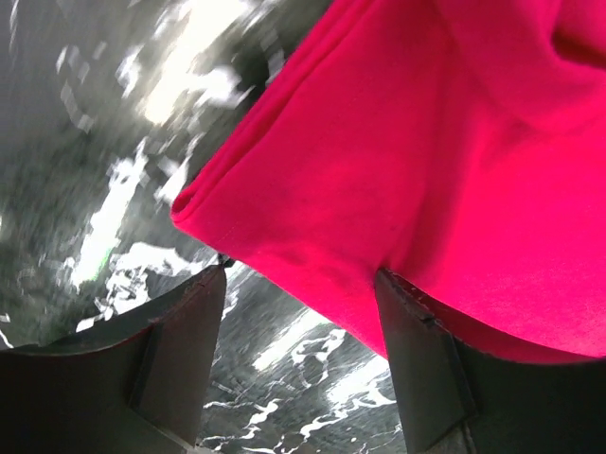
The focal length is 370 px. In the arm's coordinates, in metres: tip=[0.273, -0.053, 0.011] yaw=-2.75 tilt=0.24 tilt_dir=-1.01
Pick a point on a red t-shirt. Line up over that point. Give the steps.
Red t-shirt: pixel (426, 142)
Where the gripper would land: (299, 278)
Offset right in the picture: about 0.038 m
Offset up in the picture: about 0.059 m
Picture right, in the arm's axes = (cos(yaw), sin(yaw)) = (cos(-2.75), sin(-2.75)) = (-0.924, -0.382)
Picture up, in the arm's axes = (-sin(yaw), cos(yaw)) = (0.382, -0.924)
Move = offset right * picture right + offset up * picture up = 0.038 * (-0.924, -0.382) + 0.059 * (0.382, -0.924) = (-0.013, -0.069) m
Goal = tip + move = (0.273, -0.053) + (-0.013, -0.069) = (0.260, -0.122) m
Length of the move = sqrt((-0.013)^2 + (-0.069)^2) = 0.070 m
Lined up before moving (within 0.02 m)? 0.070 >= 0.02, so no
